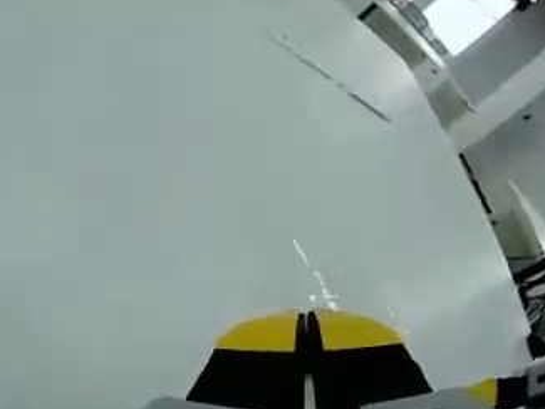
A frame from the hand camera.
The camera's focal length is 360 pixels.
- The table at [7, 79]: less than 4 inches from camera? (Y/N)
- N
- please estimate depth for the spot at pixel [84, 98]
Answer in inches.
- 8.8 inches
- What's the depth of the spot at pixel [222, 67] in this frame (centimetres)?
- 36.1 centimetres
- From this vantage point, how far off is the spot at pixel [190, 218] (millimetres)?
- 239 millimetres
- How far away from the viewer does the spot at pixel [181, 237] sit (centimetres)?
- 22.7 centimetres
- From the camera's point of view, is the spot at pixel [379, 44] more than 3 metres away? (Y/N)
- N
